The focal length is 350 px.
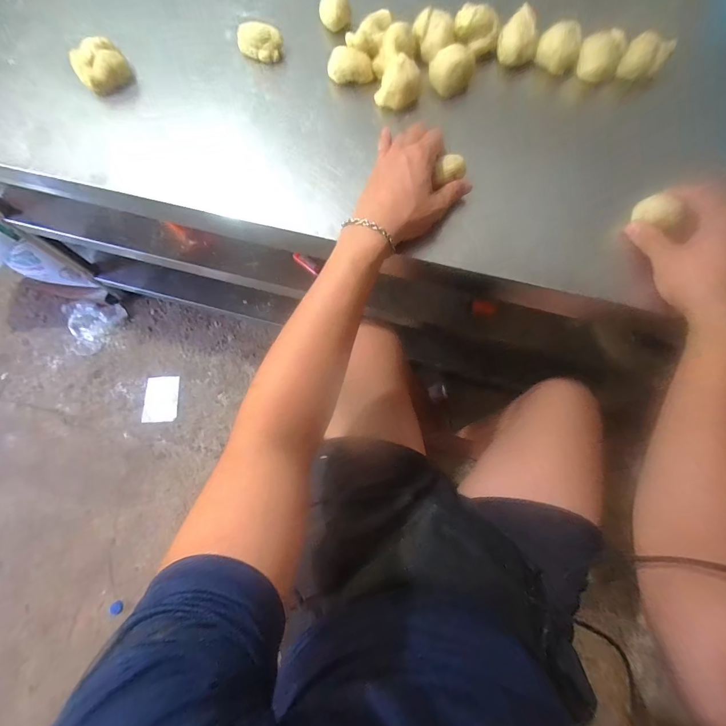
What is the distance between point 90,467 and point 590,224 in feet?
4.544

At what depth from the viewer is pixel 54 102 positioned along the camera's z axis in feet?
1.516

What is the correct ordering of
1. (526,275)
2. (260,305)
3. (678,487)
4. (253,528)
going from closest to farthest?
(253,528), (678,487), (526,275), (260,305)

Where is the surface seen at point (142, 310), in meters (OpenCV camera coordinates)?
(-0.764, -0.181, 1.226)

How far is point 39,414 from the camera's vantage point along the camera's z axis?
3.694ft

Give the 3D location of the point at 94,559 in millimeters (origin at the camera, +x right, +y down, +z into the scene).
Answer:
(-781, 572, 1033)

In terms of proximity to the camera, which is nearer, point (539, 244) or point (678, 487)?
point (678, 487)

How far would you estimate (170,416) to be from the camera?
1.130 meters

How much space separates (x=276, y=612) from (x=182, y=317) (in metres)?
1.184

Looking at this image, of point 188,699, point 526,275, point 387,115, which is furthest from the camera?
point 387,115

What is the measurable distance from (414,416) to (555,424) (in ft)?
0.765

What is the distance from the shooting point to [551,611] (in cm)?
46.0

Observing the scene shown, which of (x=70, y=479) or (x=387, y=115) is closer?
(x=387, y=115)

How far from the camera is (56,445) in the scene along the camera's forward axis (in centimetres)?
111.1

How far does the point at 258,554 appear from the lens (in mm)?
240

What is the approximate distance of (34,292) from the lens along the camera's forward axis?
1.216 metres

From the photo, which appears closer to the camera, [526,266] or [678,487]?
[678,487]

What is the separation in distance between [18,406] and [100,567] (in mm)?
572

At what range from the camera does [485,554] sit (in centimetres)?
42.9

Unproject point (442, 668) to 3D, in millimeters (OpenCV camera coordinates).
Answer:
(69, 263, 305)

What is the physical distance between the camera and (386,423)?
22.19 inches

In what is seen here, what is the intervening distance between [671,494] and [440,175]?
0.394 m

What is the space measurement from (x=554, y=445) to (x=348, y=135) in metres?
0.558
